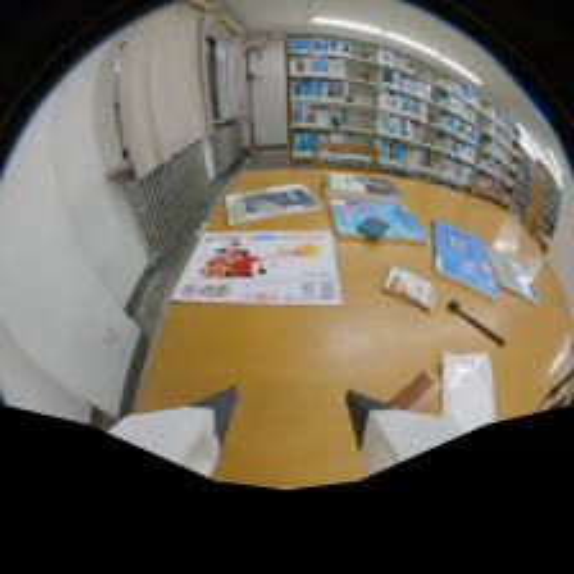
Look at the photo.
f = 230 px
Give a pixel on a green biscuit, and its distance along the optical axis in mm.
I can't see the green biscuit here.
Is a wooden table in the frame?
Yes
